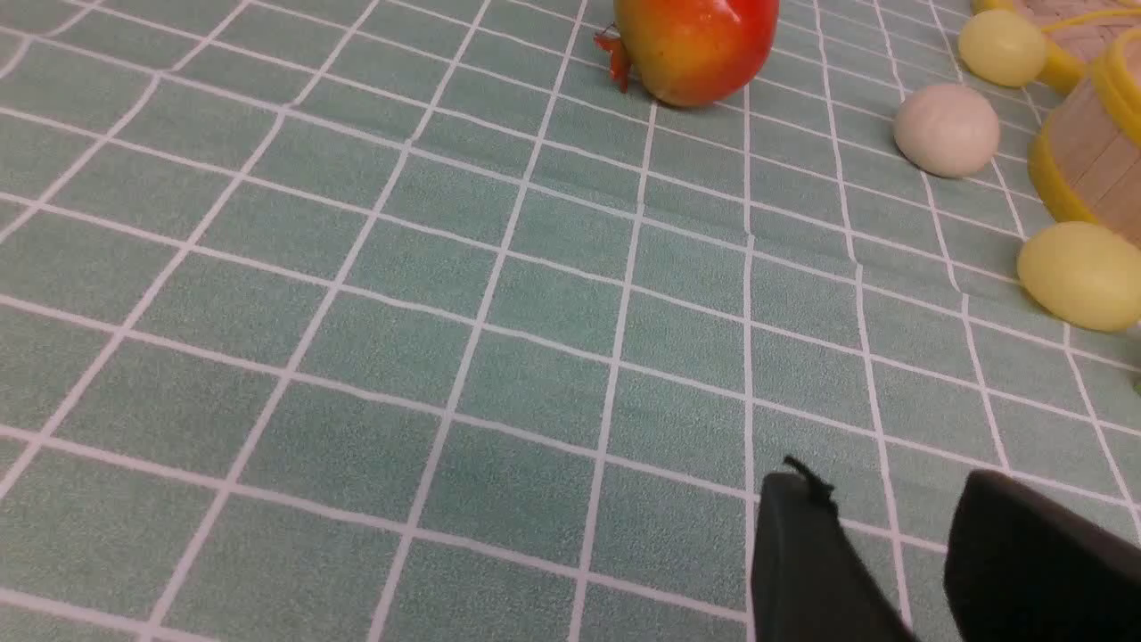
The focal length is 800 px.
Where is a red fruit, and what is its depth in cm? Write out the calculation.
Location: (695, 43)
Endpoints: (611, 53), (767, 53)
Apparent span = 767 − 611 = 156 px
True span ≈ 7.4 cm
Depth = focal length × true span ÷ apparent span = 800 × 7.4 ÷ 156 = 37.9 cm
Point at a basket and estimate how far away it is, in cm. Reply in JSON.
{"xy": [1087, 144], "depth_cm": 40.7}
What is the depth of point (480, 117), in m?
0.352
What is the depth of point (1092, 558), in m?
0.092
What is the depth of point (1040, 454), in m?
0.297
